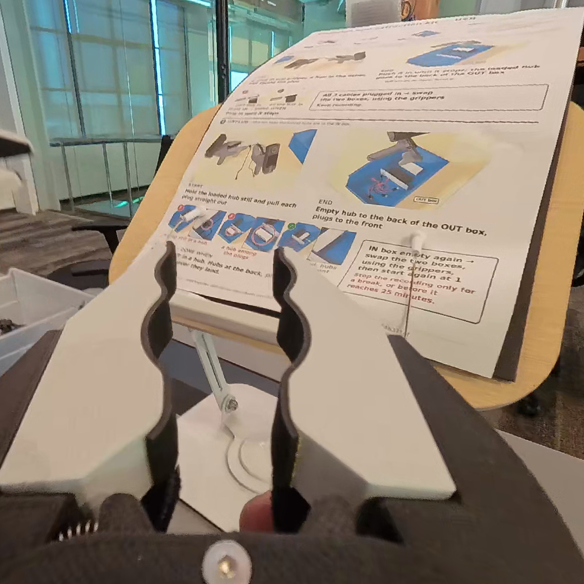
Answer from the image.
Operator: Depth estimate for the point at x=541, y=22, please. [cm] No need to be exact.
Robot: About 41 cm from the camera.
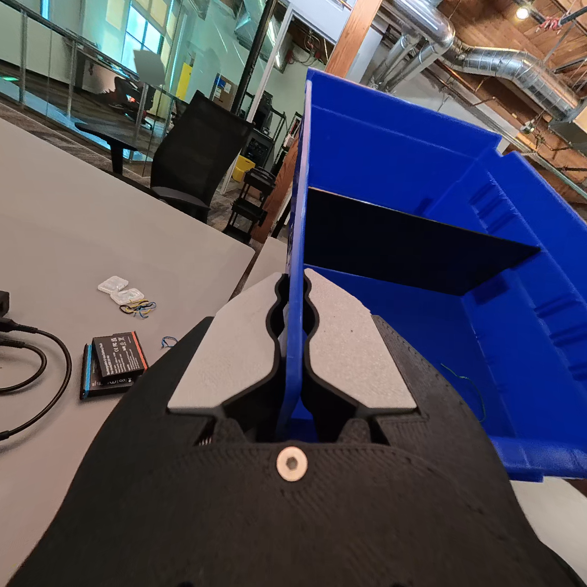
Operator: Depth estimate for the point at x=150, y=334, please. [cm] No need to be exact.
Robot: About 31 cm from the camera.
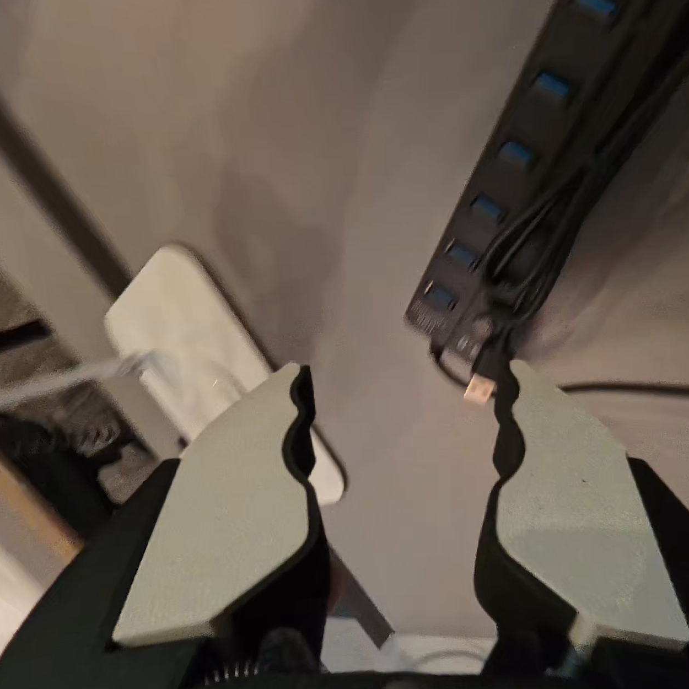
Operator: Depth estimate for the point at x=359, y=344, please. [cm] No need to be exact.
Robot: About 28 cm from the camera.
